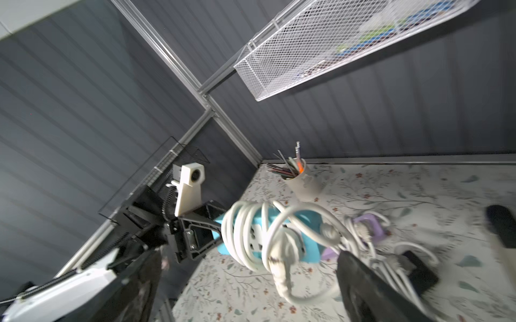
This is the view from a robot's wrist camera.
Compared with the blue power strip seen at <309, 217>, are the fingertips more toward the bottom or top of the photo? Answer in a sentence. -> The fingertips are nearer the bottom of the photo than the blue power strip seen at <309, 217>.
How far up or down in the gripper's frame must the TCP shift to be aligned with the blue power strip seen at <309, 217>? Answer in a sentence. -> It's 1.7 inches down.
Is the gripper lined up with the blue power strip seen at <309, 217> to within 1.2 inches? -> No
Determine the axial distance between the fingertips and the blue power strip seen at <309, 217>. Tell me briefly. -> The blue power strip seen at <309, 217>: 3.0 inches.
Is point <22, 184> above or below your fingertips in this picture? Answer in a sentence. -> Point <22, 184> appears above the fingertips in the picture.
